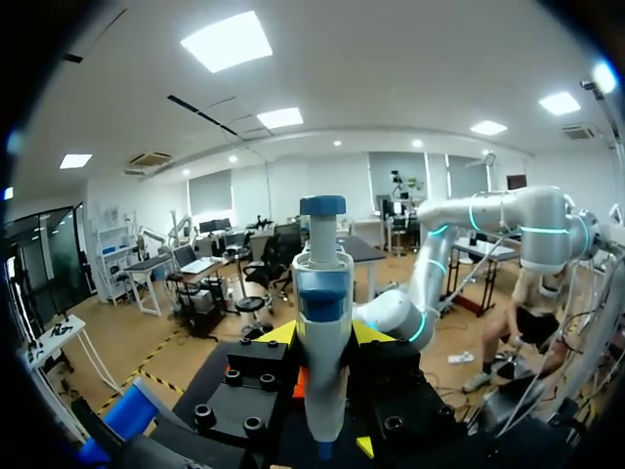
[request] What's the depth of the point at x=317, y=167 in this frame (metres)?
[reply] 5.010 m
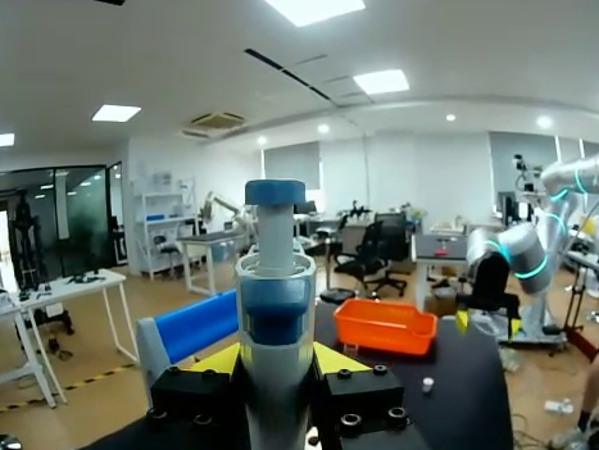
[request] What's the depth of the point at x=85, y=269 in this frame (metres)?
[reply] 4.276 m
